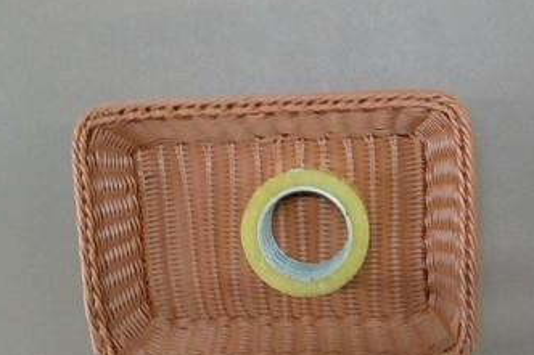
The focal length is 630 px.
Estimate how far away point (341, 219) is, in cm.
59.0
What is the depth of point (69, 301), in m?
0.615
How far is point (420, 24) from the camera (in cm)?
56.4
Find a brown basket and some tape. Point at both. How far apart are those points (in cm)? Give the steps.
Brown basket: at (168, 172), depth ≈ 59.4 cm
Tape: at (301, 278), depth ≈ 57.1 cm
Offset in the image plane ≈ 16.1 cm
Depth offset = 59.4 − 57.1 = 2.3 cm
Straight-line distance = √(offset in the image plane² + depth offset²) = √(16.1² + 2.3²) = 16.3 cm
